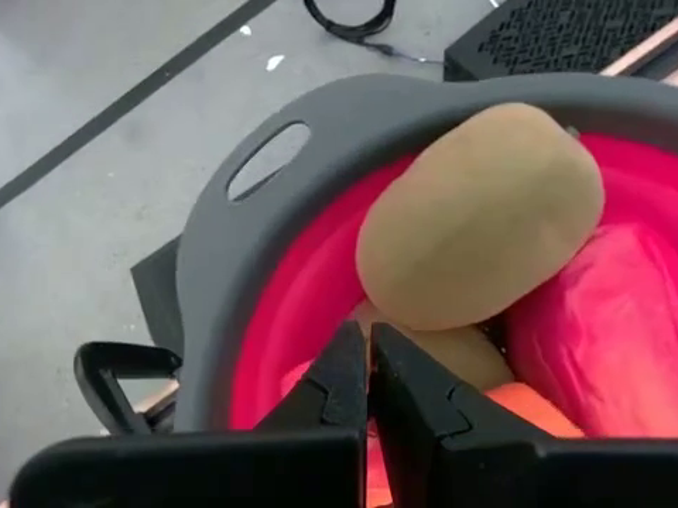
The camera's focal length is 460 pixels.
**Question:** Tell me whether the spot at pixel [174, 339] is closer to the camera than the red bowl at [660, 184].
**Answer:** no

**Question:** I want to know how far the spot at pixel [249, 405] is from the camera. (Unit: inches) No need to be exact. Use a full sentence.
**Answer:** Along the camera's viewing axis, the spot at pixel [249, 405] is 6 in out.

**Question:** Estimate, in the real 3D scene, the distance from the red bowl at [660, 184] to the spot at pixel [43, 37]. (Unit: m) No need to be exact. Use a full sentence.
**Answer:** The vector from the red bowl at [660, 184] to the spot at pixel [43, 37] has a length of 2.09 m.

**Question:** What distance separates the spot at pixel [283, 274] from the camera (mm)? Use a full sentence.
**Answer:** The spot at pixel [283, 274] is at a depth of 150 mm.

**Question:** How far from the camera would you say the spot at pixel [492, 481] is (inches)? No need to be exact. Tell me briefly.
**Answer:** The spot at pixel [492, 481] sits 2 in from the camera.

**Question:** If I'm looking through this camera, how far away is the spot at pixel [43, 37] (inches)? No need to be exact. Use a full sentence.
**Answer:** Along the camera's viewing axis, the spot at pixel [43, 37] is 65 in out.

